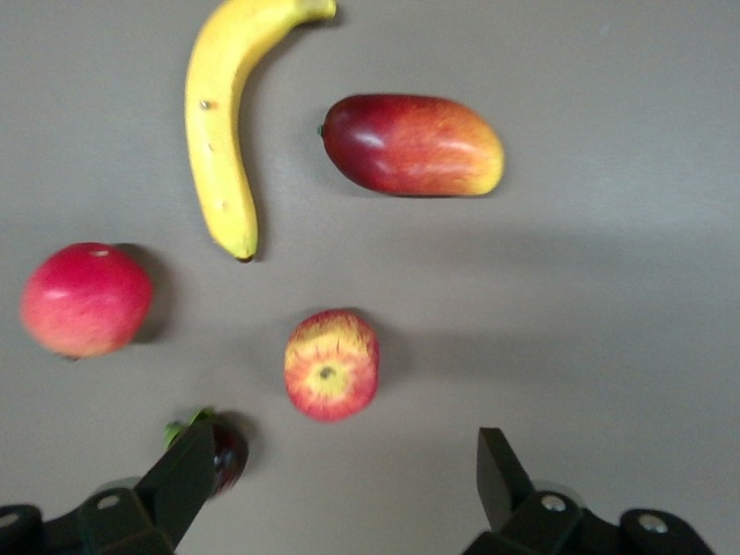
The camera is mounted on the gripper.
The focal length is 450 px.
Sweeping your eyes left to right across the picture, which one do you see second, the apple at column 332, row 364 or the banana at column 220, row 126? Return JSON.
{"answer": "the apple"}

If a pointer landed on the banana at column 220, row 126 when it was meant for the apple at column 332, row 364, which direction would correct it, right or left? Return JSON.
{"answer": "right"}

